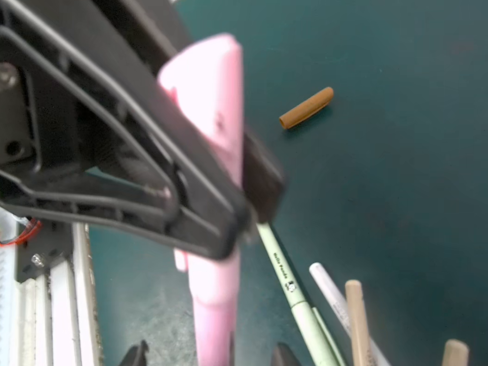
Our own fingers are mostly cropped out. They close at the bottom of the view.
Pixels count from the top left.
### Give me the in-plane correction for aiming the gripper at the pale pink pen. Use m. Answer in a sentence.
That's 0.001 meters to the left and 0.078 meters up.

